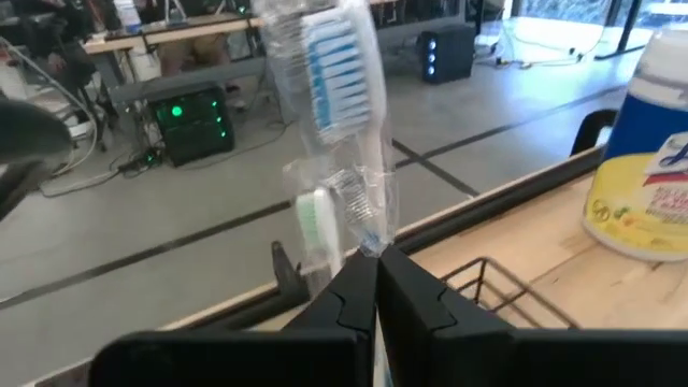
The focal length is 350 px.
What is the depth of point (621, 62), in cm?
372.2
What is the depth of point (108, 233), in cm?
199.6
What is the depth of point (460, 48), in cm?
352.7
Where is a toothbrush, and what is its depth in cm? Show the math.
Location: (340, 46)
Opposite edges: (317, 128), (384, 117)
Size in the image = √((384 - 317)² + (128 - 117)²) = 68 px
Physical size ≈ 1.5 cm
Depth = focal length · physical size / size in the image = 350 · 1.5 / 68 = 7.7 cm
